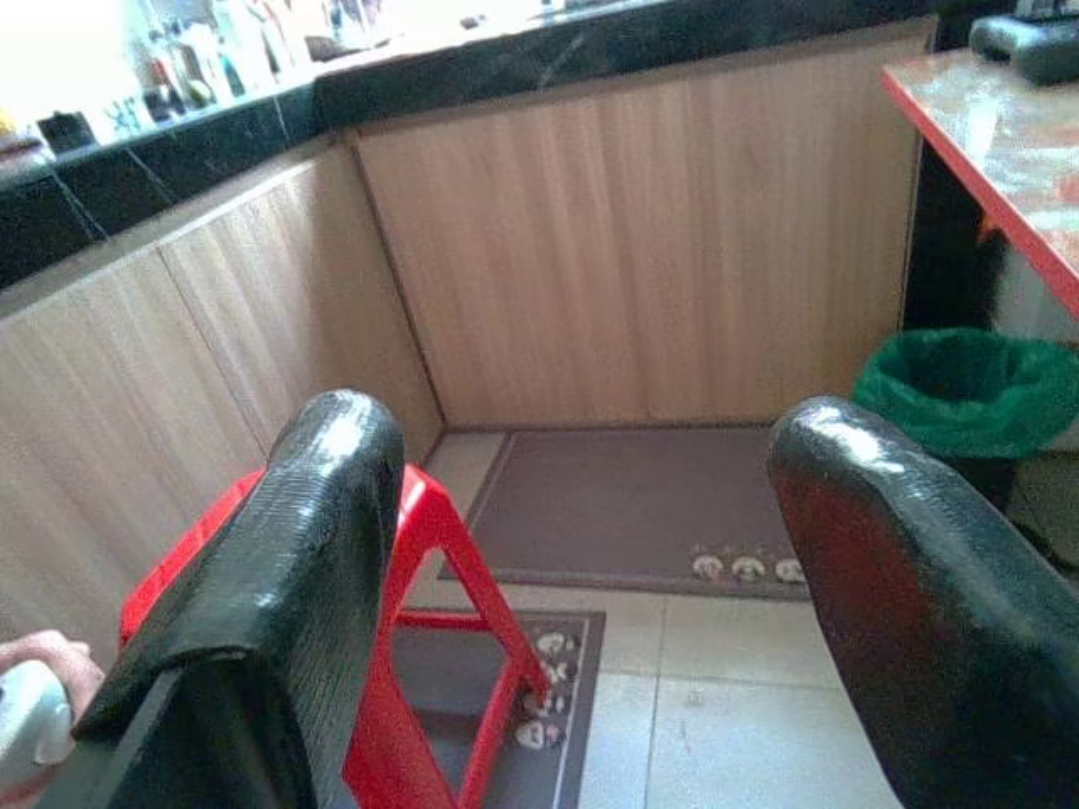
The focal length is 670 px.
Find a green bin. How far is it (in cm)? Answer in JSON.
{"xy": [971, 386], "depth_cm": 103.4}
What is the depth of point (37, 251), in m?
0.732
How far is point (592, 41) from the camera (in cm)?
107.2
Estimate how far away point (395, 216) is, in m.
1.322
